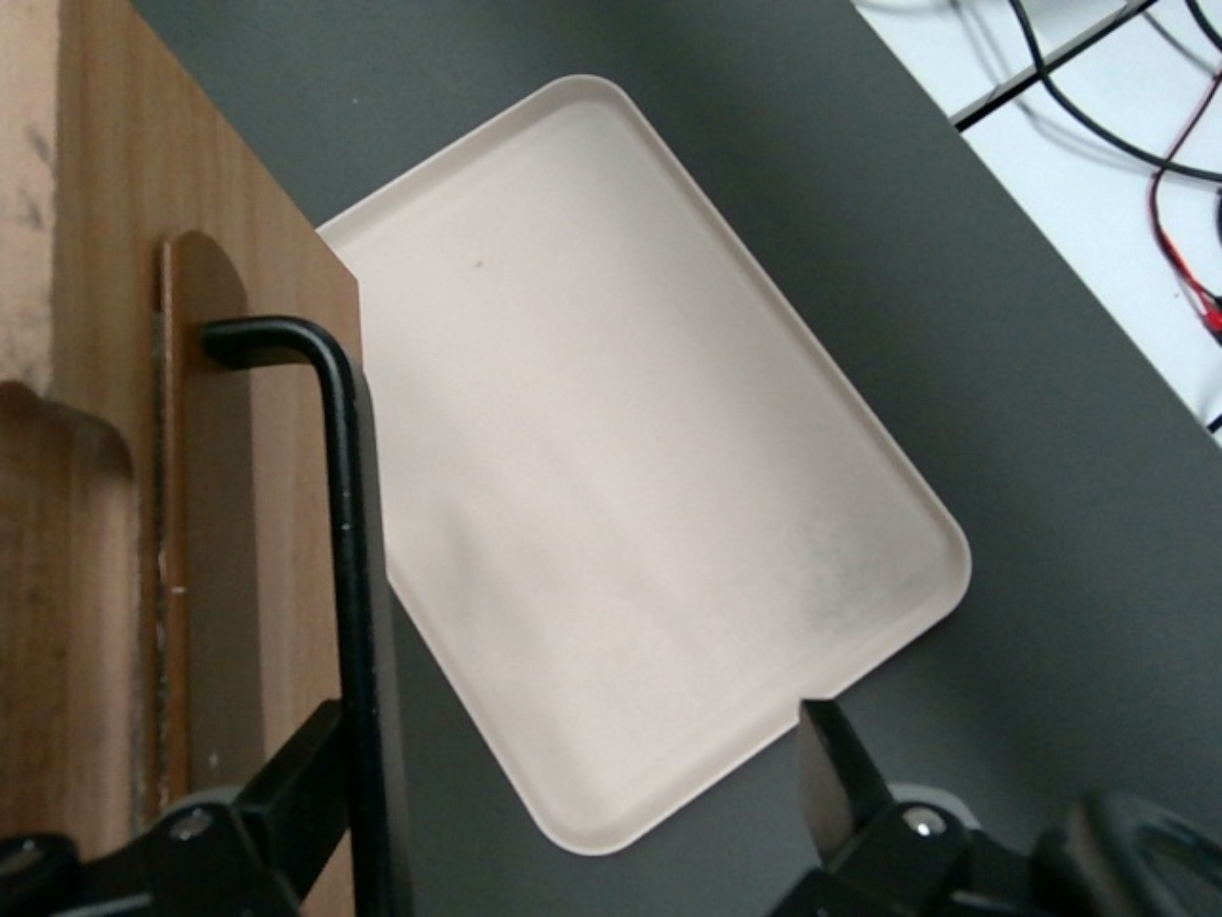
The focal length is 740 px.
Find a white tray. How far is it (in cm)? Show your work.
Location: (659, 533)
Edges: (393, 181), (786, 729)
Size in the image = √((786 − 393)² + (729 − 181)²) = 674 px
Real size ≈ 38.3 cm
Depth = focal length × real size / size in the image = 740 × 38.3 / 674 = 42.1 cm
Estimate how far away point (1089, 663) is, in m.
0.384
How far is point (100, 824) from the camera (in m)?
0.123
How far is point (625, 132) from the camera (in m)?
0.443
